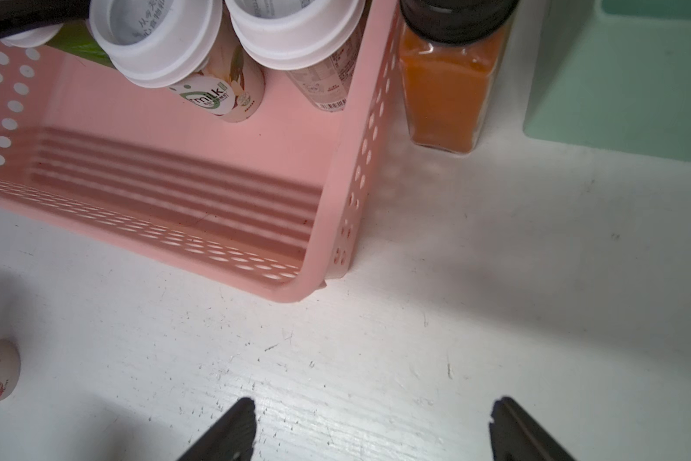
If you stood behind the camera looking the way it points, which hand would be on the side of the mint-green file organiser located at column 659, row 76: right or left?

right

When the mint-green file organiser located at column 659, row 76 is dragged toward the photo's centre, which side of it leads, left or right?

left

